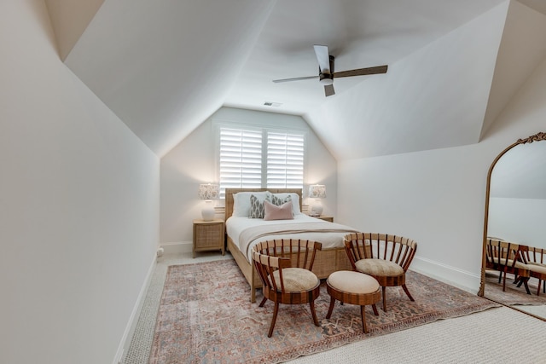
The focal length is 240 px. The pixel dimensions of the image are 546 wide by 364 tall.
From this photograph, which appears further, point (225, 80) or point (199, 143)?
point (199, 143)

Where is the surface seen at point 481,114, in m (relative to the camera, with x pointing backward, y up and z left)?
(-2.78, 0.77, -2.37)

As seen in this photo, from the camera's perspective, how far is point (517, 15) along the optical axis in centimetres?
209

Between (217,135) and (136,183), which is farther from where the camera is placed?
(217,135)

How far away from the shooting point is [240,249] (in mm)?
3307

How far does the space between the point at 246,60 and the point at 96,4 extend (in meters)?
2.40

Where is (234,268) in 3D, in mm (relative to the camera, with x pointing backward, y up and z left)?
(-3662, -1301, 580)

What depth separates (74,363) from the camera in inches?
40.4

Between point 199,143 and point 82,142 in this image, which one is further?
point 199,143

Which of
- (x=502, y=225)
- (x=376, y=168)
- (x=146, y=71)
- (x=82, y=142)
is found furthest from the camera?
(x=376, y=168)

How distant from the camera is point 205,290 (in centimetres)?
294

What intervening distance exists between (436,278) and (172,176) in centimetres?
448

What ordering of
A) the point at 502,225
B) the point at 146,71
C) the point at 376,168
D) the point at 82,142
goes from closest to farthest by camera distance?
the point at 82,142 → the point at 146,71 → the point at 502,225 → the point at 376,168

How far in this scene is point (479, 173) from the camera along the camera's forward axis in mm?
3049

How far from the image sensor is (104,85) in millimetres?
1199

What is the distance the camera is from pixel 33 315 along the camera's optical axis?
2.47 ft

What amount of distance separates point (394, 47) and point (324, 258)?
8.41 feet

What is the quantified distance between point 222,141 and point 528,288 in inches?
186

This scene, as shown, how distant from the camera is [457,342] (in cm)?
202

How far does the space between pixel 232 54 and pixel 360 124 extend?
2.76 meters

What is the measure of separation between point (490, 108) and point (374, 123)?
1.52 m

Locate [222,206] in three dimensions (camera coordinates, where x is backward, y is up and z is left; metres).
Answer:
(-4.77, -0.48, 0.99)

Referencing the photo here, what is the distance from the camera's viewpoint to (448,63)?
2.64 meters
